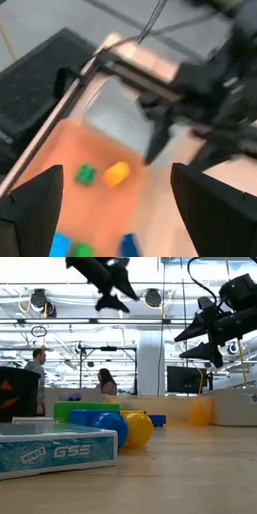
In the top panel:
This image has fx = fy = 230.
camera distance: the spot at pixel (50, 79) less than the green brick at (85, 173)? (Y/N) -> N
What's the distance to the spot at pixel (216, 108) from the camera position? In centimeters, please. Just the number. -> 30.6
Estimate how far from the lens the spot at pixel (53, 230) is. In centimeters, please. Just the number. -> 8.5
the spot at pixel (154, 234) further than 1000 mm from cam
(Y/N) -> N
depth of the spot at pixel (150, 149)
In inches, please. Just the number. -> 12.8
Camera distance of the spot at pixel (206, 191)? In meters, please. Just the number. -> 0.082
